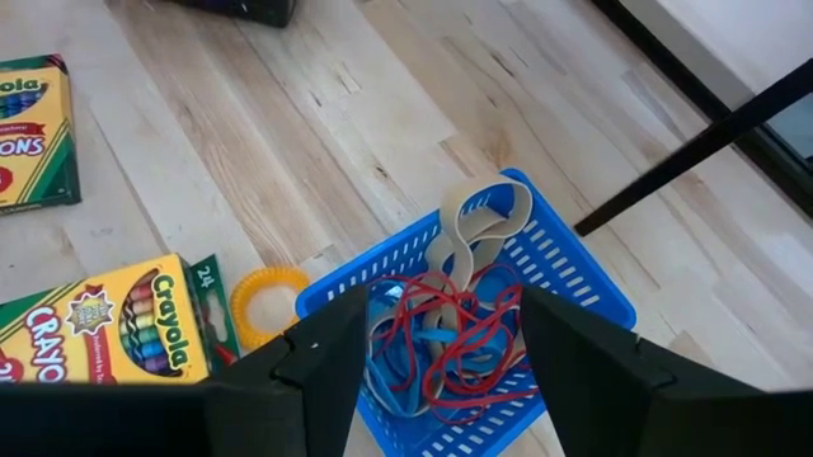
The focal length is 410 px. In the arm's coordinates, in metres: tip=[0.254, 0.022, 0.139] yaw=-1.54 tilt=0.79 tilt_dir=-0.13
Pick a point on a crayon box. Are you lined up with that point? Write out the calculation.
Crayon box: pixel (38, 151)
Going straight down, the gripper lands at: (387, 359)
Offset right in the image ≈ -0.217 m
Offset up in the image ≈ 0.117 m
Image right, in the arm's axes = (cos(yaw), sin(yaw)) = (cos(-1.54), sin(-1.54)) = (0.031, -1.000)
Image up, in the arm's axes = (-sin(yaw), cos(yaw)) = (1.000, 0.031)
Move = offset right × image right + offset up × image up = -0.217 × (0.031, -1.000) + 0.117 × (1.000, 0.031) = (0.110, 0.221) m
New position = tip + move = (0.254, 0.022) + (0.110, 0.221) = (0.364, 0.243) m
Length of the move = √(0.110² + 0.221²) = 0.247 m
Lined up (within 0.02 m)? 0.247 ≥ 0.02, so no
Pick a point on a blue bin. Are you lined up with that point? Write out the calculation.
Blue bin: pixel (554, 264)
Going straight down, the gripper lands at: (387, 359)
Offset right in the image ≈ 0.099 m
Offset up in the image ≈ 0.055 m
Image right, in the arm's axes = (cos(yaw), sin(yaw)) = (cos(-1.54), sin(-1.54)) = (0.031, -1.000)
Image up, in the arm's axes = (-sin(yaw), cos(yaw)) = (1.000, 0.031)
Move = offset right × image right + offset up × image up = 0.099 × (0.031, -1.000) + 0.055 × (1.000, 0.031) = (0.058, -0.097) m
New position = tip + move = (0.254, 0.022) + (0.058, -0.097) = (0.312, -0.075) m
Length of the move = √(0.058² + (-0.097)²) = 0.113 m
Lined up (within 0.02 m)? 0.113 ≥ 0.02, so no
